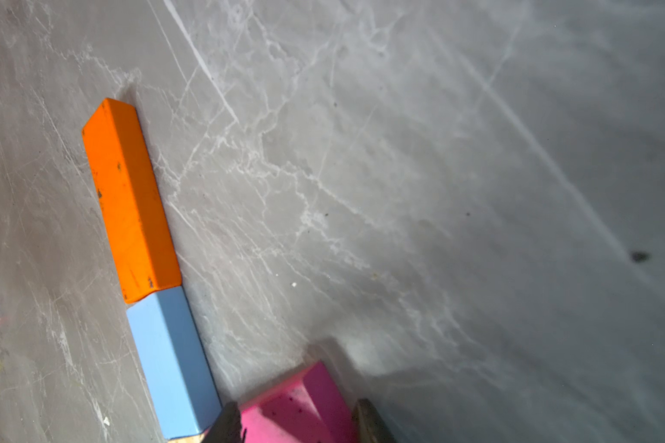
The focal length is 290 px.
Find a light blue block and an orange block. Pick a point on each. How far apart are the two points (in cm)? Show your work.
Light blue block: at (163, 327), depth ≈ 12.7 cm
Orange block: at (142, 250), depth ≈ 13.1 cm
Offset across the image ≈ 3.3 cm
Depth offset = 13.1 − 12.7 = 0.4 cm
Total distance = √(offset across the image² + depth offset²) = √(3.3² + 0.4²) = 3.3 cm
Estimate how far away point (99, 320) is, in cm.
18.7
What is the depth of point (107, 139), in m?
0.137
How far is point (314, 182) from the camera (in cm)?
10.1
